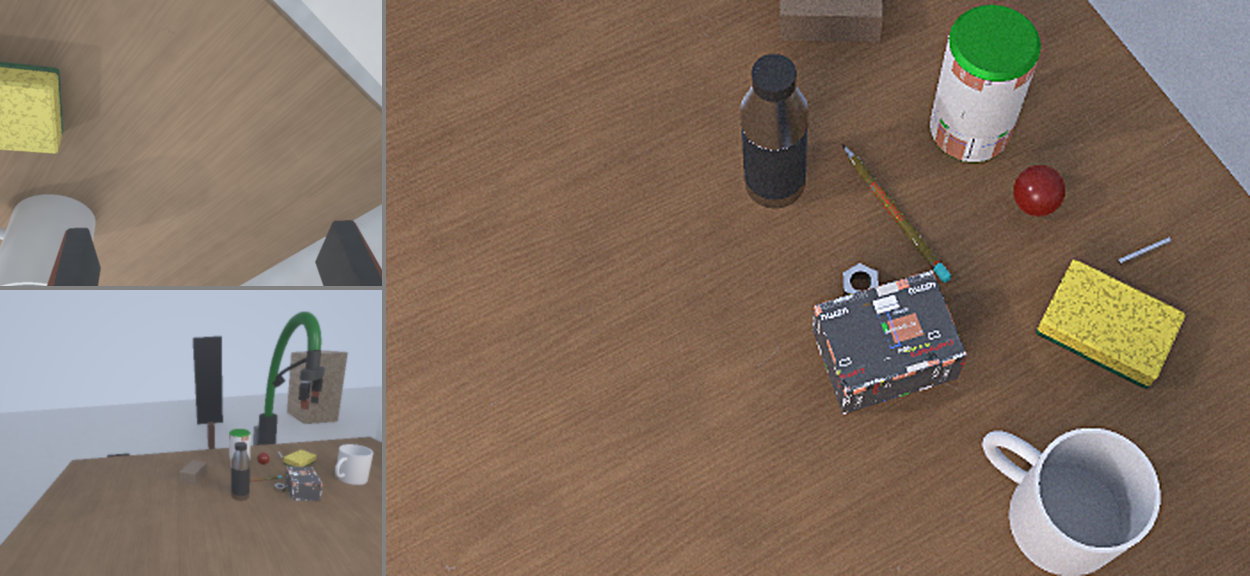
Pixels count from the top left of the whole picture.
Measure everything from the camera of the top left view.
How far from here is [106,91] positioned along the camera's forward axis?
10.15 inches

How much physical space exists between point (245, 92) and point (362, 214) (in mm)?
219

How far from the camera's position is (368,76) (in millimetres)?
514

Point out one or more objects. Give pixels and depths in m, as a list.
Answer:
- mug (24, 243): 0.284 m

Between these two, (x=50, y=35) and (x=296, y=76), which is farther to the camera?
(x=296, y=76)

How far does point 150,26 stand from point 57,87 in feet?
0.25

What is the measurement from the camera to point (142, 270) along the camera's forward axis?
426 millimetres

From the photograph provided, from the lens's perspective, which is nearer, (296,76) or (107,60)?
(107,60)

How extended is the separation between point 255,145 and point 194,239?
5.71 inches

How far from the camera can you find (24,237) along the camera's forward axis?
11.36 inches

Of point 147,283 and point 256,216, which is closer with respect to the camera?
point 256,216

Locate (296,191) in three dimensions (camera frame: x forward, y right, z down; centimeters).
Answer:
(35.4, 10.4, 4.8)

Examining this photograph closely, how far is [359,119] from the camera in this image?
29.9 centimetres

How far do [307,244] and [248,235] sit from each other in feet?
0.26

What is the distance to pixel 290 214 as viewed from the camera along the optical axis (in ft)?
1.24

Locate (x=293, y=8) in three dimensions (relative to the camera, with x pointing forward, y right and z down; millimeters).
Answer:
(745, 212, -280)

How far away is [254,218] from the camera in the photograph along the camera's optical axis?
0.38m

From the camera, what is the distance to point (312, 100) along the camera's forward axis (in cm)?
28.1
